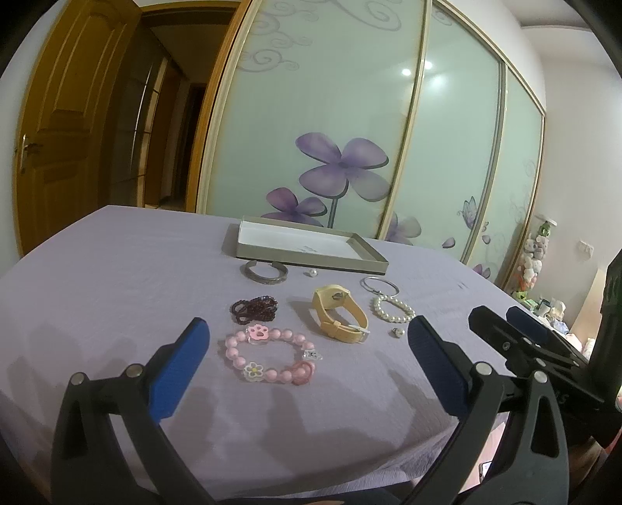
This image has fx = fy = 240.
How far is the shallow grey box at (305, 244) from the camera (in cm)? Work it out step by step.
Actual span ≈ 30.9 cm
Edge pixels: (237, 236), (379, 253)
Span in pixels = sqrt((379 - 237)^2 + (253 - 236)^2) = 143 px
Distance = focal length * actual span / span in pixels = 240 * 30.9 / 143 = 51.9 cm
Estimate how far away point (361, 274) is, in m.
0.446
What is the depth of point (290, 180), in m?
0.923
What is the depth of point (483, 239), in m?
1.382
